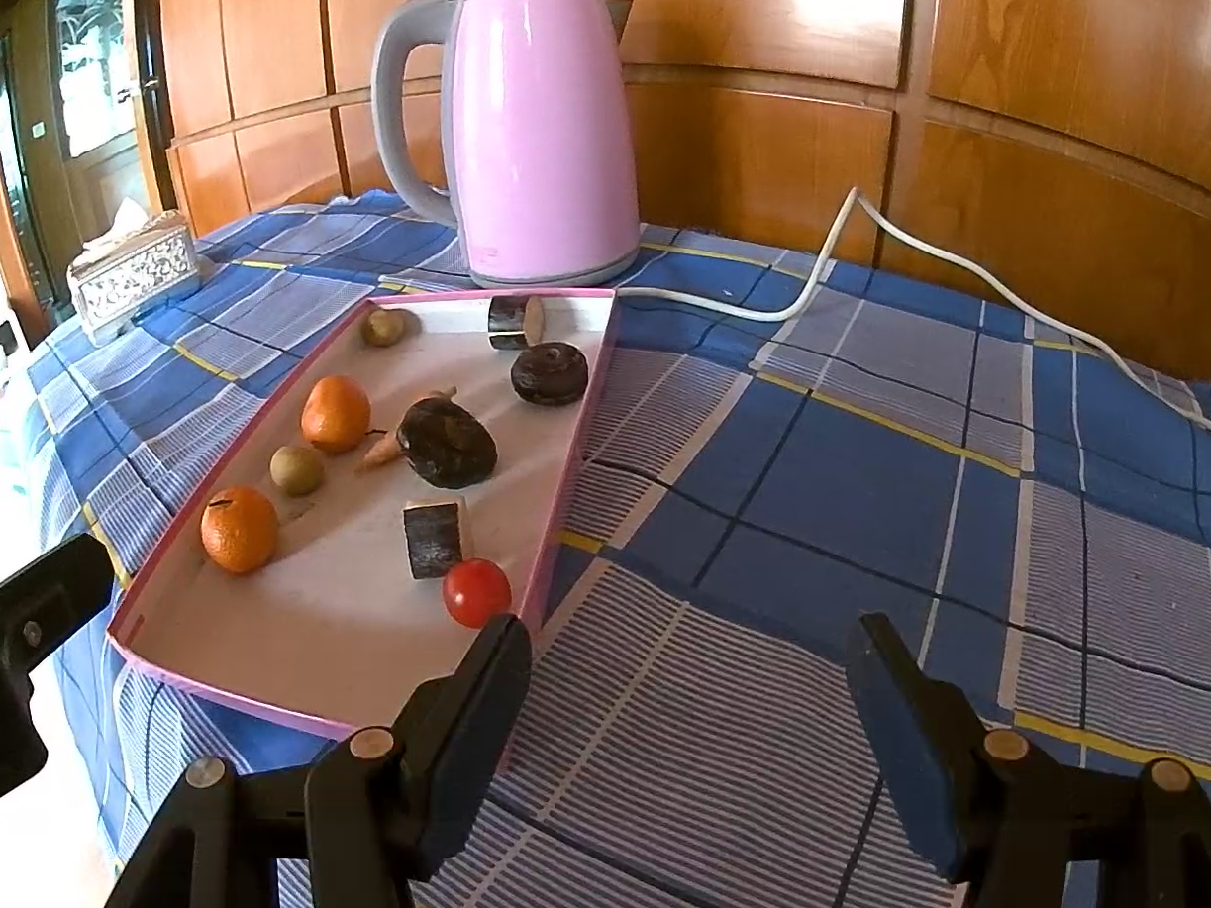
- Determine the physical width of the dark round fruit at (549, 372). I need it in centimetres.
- About 4.2 cm.
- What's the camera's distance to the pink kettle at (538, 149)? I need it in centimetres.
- About 37.3 cm.
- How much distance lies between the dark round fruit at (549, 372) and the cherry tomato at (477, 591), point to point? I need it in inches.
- About 5.7 in.
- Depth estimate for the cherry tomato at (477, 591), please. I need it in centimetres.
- About 20.5 cm.
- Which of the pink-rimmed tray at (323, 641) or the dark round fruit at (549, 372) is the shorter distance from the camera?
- The pink-rimmed tray.
